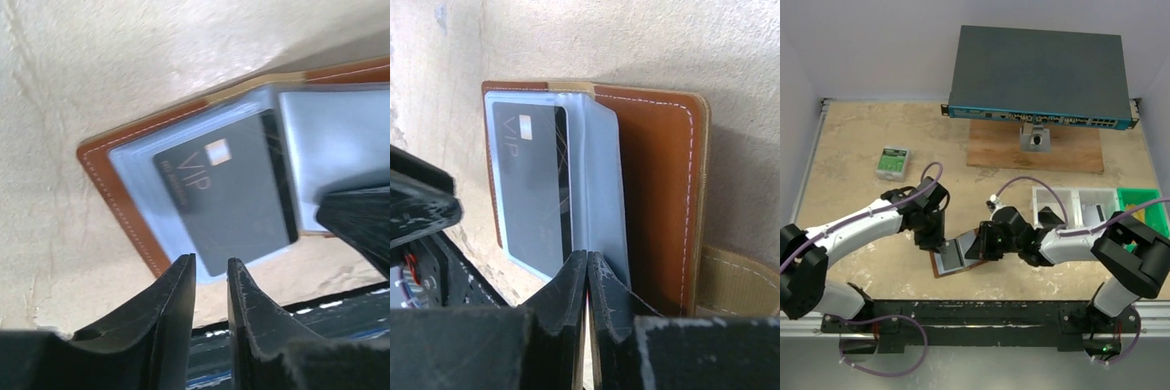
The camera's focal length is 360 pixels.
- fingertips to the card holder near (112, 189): 5.4 cm.
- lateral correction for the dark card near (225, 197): Right 0.6 cm.
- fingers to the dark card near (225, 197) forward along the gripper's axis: 3.4 cm.
